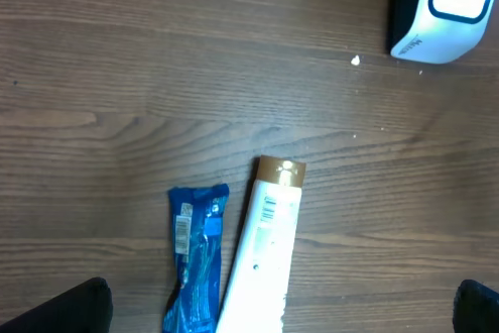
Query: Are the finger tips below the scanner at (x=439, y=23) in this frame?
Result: Yes.
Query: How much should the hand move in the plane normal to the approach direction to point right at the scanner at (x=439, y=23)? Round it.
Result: Right: 17 cm; up: 7 cm.
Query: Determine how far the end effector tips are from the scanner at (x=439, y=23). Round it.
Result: 36 cm.
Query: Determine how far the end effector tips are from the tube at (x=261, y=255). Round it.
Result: 24 cm.
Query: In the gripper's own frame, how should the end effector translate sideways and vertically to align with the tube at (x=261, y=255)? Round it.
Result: Left: 2 cm; down: 14 cm.
